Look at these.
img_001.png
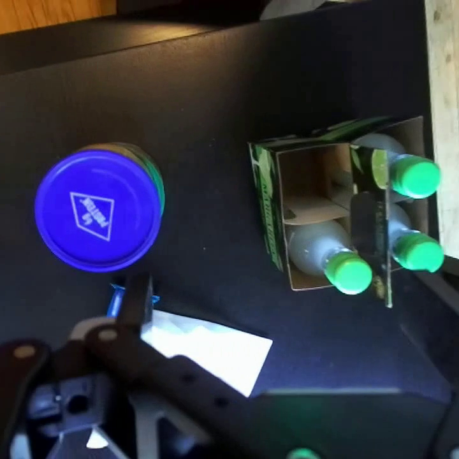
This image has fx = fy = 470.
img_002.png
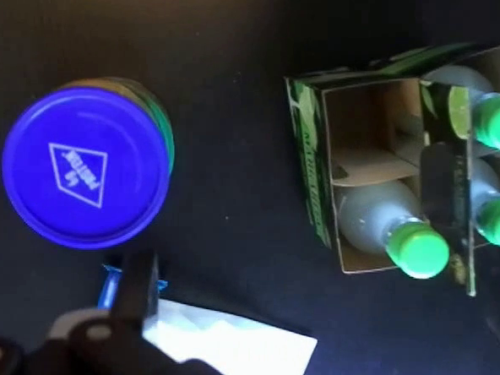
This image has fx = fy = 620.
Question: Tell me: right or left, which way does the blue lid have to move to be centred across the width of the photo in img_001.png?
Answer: right

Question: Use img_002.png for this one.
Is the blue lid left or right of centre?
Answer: left

